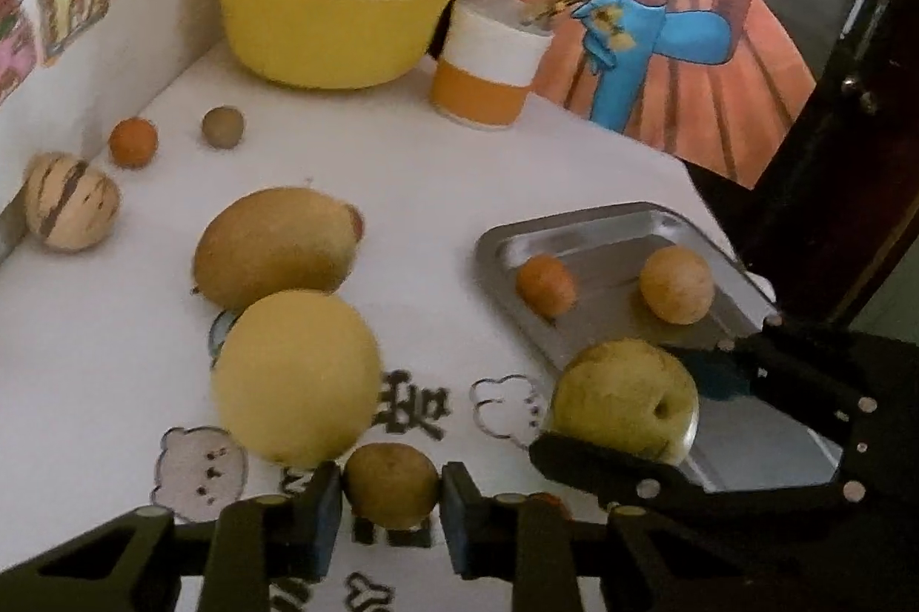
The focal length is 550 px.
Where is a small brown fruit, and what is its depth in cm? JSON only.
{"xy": [391, 482], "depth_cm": 13.4}
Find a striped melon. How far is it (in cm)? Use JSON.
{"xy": [71, 202], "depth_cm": 20.5}
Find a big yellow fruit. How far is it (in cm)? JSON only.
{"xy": [297, 376], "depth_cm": 16.0}
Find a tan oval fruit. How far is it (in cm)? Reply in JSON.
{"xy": [273, 247], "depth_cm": 19.9}
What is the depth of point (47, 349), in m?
0.193
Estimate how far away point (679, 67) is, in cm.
66.7
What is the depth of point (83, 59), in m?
0.228
